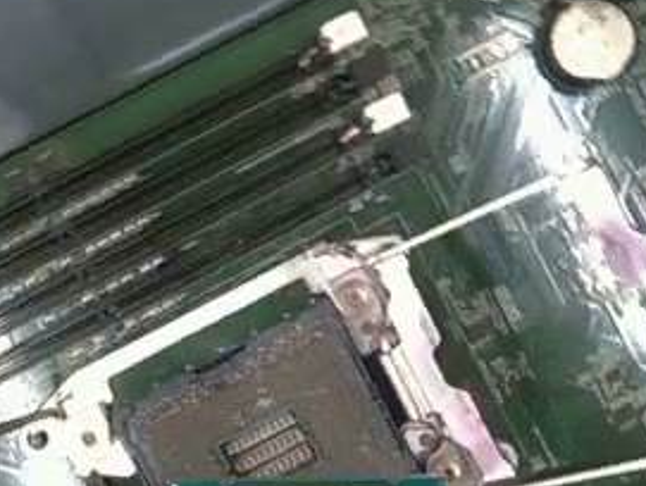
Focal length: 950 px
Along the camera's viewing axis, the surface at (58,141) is 0.224 m out.
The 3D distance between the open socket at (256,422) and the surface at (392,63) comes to 0.092 m.
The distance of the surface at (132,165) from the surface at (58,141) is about 0.019 m.
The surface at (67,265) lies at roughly 0.221 m from the camera.
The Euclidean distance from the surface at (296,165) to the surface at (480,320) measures 0.058 m.
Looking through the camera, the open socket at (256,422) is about 0.223 m away.
